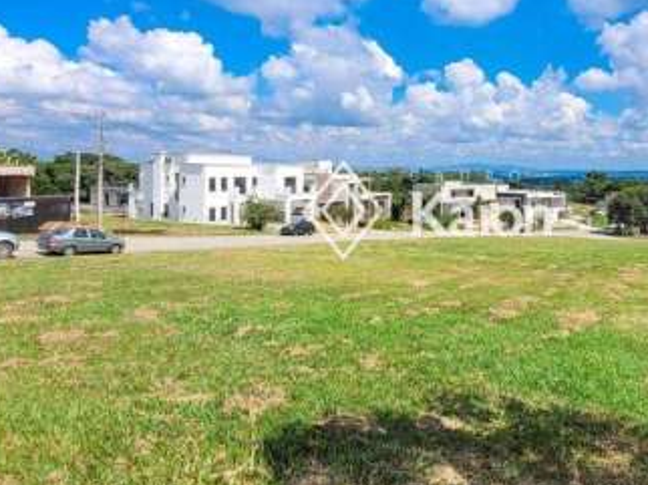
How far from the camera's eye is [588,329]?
7805 millimetres

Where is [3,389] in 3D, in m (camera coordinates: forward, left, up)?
(5.79, 3.02, -1.35)

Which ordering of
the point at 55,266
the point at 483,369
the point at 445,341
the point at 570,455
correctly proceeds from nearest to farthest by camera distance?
the point at 570,455, the point at 483,369, the point at 445,341, the point at 55,266

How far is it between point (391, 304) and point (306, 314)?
1822mm

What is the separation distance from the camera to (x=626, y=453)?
13.1 feet

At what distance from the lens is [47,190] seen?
72911mm

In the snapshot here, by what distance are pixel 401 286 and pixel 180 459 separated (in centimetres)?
863

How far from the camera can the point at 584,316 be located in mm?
8711

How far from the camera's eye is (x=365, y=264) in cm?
1746

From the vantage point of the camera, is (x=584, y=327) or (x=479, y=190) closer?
(x=584, y=327)

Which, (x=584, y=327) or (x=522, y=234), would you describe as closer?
(x=584, y=327)

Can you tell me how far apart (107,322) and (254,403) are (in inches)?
165

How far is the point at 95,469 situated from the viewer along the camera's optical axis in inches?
162

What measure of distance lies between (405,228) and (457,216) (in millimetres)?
6344

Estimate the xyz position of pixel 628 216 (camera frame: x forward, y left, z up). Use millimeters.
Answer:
(64366, -40286, 3494)

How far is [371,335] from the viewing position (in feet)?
25.0

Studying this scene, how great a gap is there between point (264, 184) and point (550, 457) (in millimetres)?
56780

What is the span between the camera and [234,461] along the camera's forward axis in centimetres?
415

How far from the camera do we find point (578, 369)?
5.86 meters

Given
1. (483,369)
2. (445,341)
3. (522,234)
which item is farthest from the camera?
(522,234)

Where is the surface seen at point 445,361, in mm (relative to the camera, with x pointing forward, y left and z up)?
(6288, -1486, -1357)

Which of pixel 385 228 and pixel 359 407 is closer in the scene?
pixel 359 407

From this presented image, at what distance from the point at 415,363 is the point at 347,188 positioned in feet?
54.7
